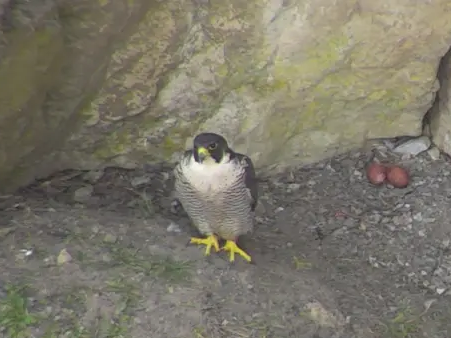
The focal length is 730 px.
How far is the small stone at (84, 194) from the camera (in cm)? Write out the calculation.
Opposite edges: (72, 198), (93, 189)
Physical size ≈ 9.9 cm
Size in the image = √((93 − 72)² + (198 − 189)²) = 23 px
Distance = focal length × physical size / size in the image = 730 × 9.9 / 23 = 314.2 cm
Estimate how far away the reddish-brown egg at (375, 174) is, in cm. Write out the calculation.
Opposite edges: (376, 162), (376, 184)
Physical size ≈ 10.9 cm
Size in the image = 184 − 162 = 22 px
Distance = focal length × physical size / size in the image = 730 × 10.9 / 22 = 361.7 cm
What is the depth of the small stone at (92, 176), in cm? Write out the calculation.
Opposite edges: (82, 176), (103, 174)
Physical size ≈ 9.2 cm
Size in the image = √((103 − 82)² + (176 − 174)²) = 21 px
Distance = focal length × physical size / size in the image = 730 × 9.2 / 21 = 319.8 cm
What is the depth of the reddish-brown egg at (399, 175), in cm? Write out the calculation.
Opposite edges: (386, 176), (409, 176)
Physical size ≈ 11.1 cm
Size in the image = 409 − 386 = 23 px
Distance = focal length × physical size / size in the image = 730 × 11.1 / 23 = 352.3 cm
